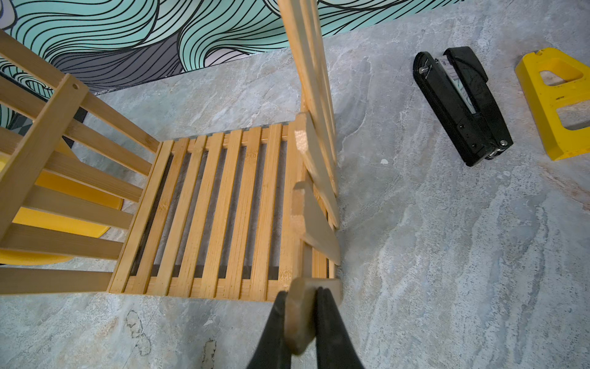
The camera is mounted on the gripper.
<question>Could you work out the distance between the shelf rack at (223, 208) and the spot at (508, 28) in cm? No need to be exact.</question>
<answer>45 centimeters.</answer>
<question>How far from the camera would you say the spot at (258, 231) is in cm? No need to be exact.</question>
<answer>24 centimeters.</answer>
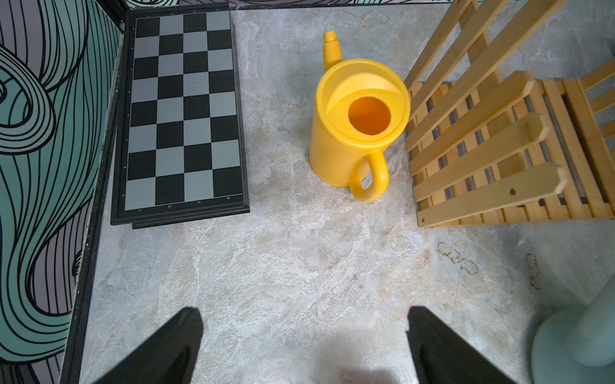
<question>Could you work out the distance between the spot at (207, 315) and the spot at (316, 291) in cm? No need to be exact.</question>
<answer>14 centimeters.</answer>
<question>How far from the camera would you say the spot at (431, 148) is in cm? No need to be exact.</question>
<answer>26 centimeters.</answer>
